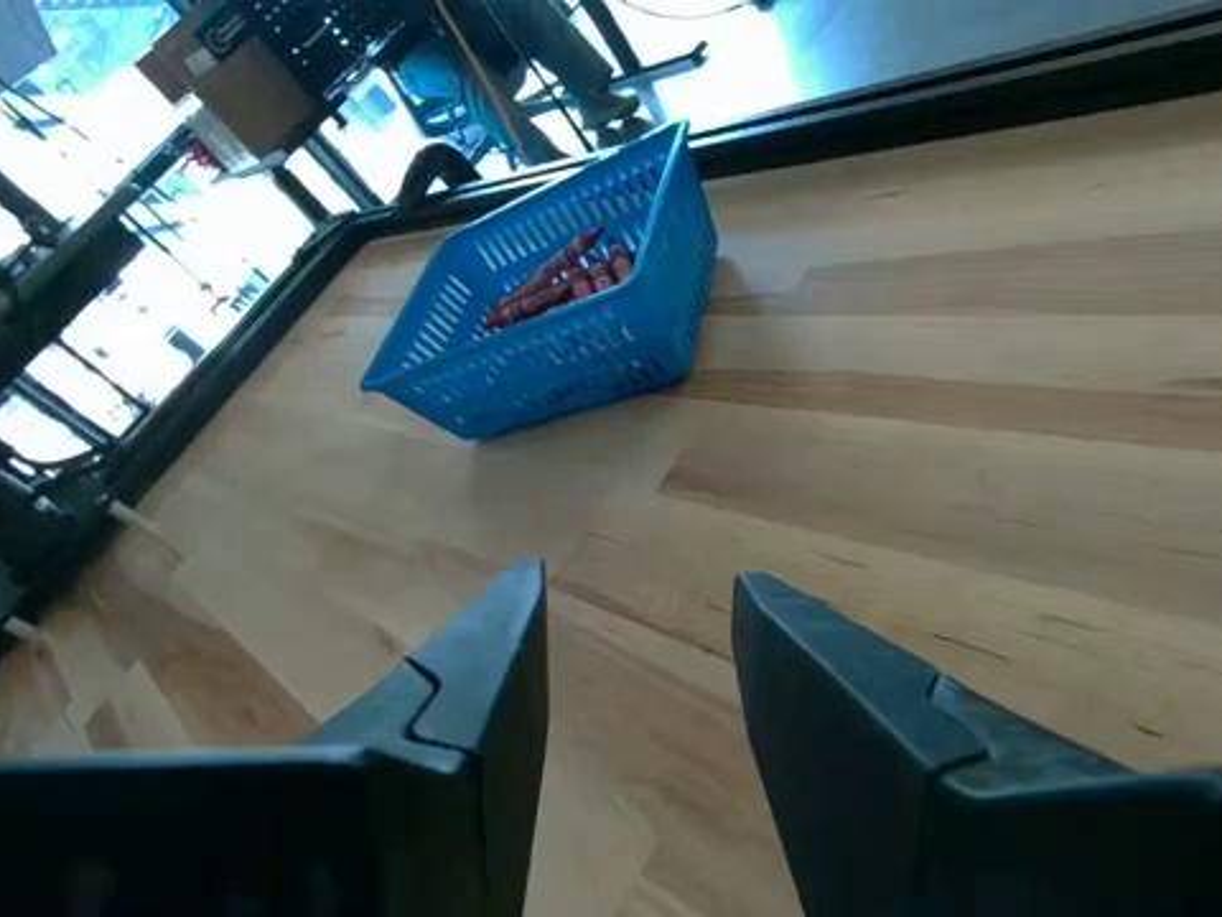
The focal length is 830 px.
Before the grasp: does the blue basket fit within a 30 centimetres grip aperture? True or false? True
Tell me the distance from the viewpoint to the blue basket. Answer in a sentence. The camera is 32.1 centimetres from the blue basket.
